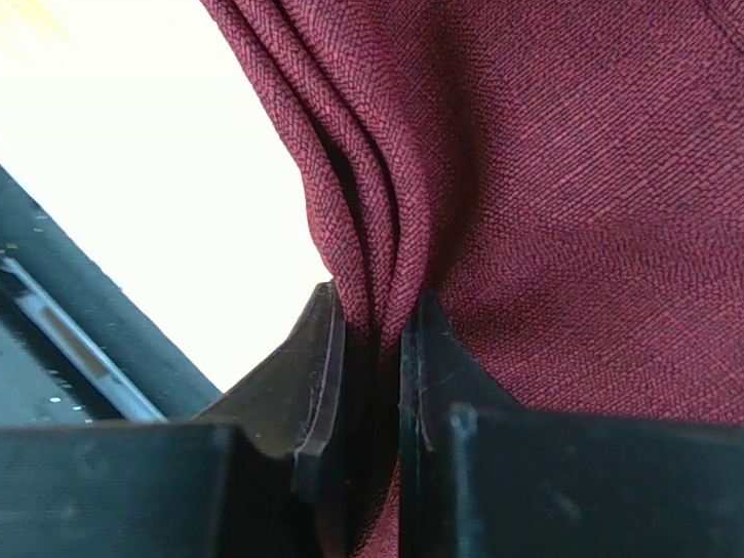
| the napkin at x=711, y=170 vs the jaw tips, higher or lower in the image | Higher |
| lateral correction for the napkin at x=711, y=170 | Right |
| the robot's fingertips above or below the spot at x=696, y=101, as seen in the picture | Below |
